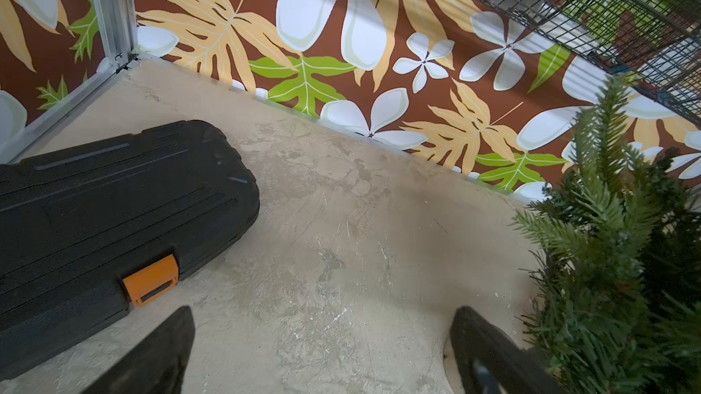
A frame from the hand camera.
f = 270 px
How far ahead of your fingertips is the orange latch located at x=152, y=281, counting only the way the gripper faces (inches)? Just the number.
3.7
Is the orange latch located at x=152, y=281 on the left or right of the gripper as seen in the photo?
left
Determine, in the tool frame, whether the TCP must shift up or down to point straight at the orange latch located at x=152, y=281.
down
